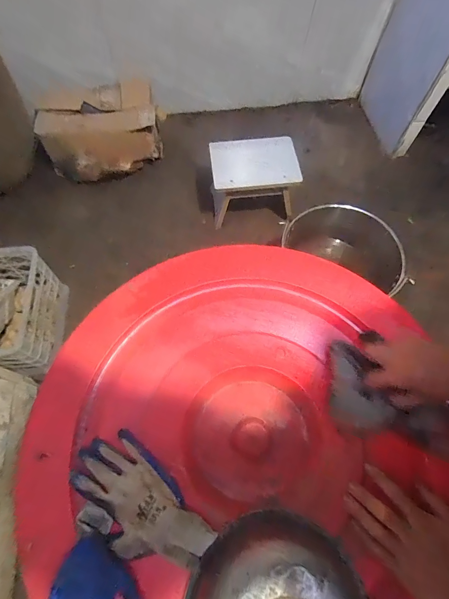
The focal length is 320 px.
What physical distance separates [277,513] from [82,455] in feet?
0.917

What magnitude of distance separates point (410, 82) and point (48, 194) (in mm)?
1572

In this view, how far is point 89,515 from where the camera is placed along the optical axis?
39.7 cm

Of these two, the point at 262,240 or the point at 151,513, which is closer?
the point at 151,513

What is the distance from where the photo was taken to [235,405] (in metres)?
0.512

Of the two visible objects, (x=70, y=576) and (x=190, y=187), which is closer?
(x=70, y=576)

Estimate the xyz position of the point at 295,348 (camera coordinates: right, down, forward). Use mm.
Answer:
(116, 80, 531)

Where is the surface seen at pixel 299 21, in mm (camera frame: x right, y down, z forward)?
(314, -1161, 1354)

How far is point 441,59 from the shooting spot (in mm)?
1235

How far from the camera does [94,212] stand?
141.5 cm

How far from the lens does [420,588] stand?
382 millimetres

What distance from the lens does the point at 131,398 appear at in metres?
0.490

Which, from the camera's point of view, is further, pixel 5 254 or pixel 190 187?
pixel 190 187

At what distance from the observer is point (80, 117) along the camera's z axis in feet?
4.079

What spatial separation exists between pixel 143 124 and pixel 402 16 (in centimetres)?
104.4

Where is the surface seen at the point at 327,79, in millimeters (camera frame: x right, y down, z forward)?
(504, -1078, 1589)

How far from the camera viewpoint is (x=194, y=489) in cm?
44.4

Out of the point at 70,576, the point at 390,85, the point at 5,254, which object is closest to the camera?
the point at 70,576

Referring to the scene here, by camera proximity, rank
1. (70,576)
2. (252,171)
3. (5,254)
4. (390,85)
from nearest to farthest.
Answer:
1. (70,576)
2. (5,254)
3. (252,171)
4. (390,85)

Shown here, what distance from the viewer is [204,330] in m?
0.535

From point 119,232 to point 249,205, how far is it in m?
0.548

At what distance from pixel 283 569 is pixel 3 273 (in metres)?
1.108

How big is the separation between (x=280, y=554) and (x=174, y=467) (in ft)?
0.553
